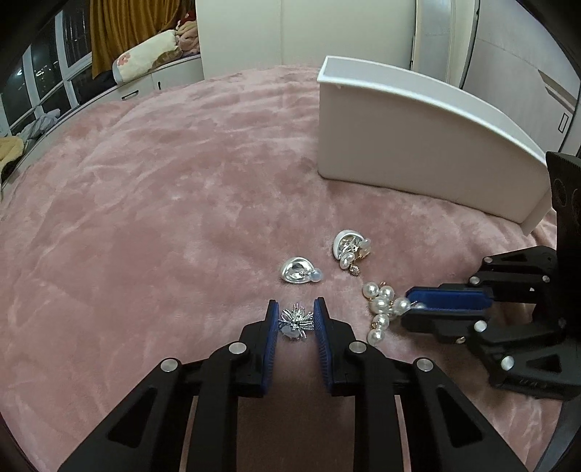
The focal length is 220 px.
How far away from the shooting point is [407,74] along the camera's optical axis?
0.196m

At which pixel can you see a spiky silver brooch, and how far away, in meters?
(295,321), 0.126 meters

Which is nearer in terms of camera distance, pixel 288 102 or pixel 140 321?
pixel 140 321

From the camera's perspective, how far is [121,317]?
0.378ft

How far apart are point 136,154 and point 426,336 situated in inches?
14.12

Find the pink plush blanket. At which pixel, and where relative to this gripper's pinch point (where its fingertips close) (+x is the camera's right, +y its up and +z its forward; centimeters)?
(151, 203), offset (-12.8, 7.7, 4.1)

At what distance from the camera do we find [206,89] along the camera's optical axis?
37.6 centimetres

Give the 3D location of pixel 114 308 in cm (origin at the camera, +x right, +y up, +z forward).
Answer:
(-12.6, -4.2, 11.8)

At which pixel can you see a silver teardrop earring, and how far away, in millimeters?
(299,271), 145 millimeters

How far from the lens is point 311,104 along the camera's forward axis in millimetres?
291

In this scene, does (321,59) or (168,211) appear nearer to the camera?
(168,211)

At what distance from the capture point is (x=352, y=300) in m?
0.137

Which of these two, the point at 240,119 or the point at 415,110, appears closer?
the point at 415,110

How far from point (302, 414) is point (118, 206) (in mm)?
232

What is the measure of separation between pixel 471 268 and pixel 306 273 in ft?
0.458

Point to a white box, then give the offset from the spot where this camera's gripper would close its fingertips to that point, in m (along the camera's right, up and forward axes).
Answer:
[418,145], offset (0.102, 0.119, 0.014)

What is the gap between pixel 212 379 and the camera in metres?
0.061

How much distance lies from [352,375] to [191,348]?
9.2 centimetres

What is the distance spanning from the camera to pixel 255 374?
0.228 ft

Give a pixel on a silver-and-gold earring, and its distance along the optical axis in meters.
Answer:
(349, 249), 0.155 meters

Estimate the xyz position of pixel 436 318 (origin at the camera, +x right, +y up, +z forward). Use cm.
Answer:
(8.1, -3.8, 10.2)

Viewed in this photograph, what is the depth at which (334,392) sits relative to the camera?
6.7 cm
